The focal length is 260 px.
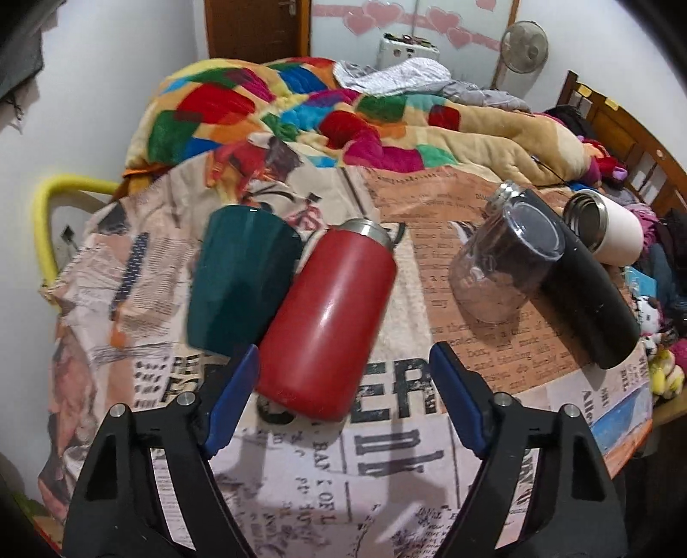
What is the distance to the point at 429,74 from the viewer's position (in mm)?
617

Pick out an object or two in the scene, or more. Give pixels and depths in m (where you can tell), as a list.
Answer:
- yellow pipe [42, 218]
- red flask [329, 318]: 0.135 m
- white flask [610, 230]
- clear glass [503, 266]
- dark green cup [241, 279]: 0.136 m
- newspaper-covered table [301, 481]: 0.129 m

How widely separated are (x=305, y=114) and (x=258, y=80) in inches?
7.56

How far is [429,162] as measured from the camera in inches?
18.10

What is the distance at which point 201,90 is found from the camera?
0.402 metres

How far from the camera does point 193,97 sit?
391mm

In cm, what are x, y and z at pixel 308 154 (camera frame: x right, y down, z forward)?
(-6.9, -23.3, 46.3)

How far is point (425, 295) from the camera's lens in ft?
0.658

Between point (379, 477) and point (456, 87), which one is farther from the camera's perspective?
point (456, 87)

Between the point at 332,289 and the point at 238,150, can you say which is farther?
the point at 238,150

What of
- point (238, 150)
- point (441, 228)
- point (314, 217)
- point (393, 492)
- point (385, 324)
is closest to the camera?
point (393, 492)

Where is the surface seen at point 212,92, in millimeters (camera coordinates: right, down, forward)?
(-284, -395, 410)

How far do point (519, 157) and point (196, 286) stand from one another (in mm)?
645

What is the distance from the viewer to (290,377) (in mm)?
118

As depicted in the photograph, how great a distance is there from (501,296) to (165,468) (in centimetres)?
32.6

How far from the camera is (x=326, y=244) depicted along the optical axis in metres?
0.160

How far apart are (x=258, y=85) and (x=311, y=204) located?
0.486 metres

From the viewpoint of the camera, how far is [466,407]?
0.239 feet
